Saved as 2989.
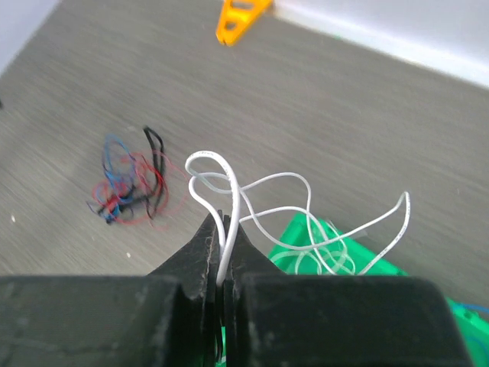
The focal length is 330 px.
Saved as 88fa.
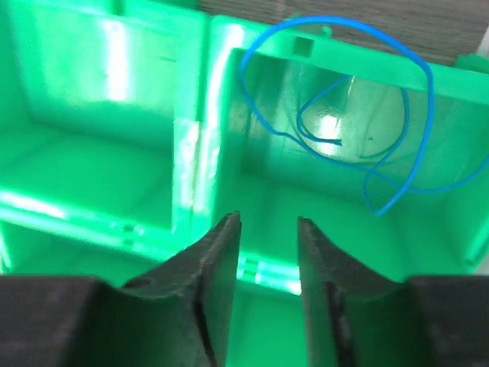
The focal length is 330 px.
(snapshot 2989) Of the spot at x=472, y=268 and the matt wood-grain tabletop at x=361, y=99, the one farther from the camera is the matt wood-grain tabletop at x=361, y=99.
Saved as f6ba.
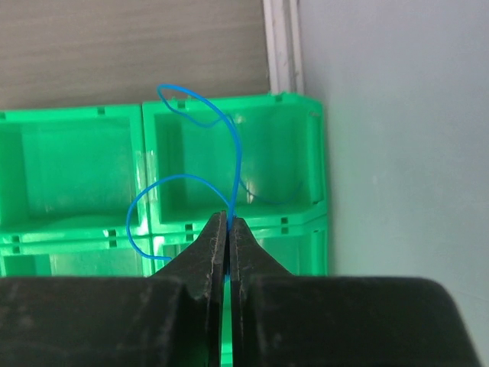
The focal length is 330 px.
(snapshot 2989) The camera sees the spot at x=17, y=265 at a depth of 592 mm.
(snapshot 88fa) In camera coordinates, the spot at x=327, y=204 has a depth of 227 mm.
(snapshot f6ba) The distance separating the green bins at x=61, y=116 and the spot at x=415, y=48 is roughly 282 mm.
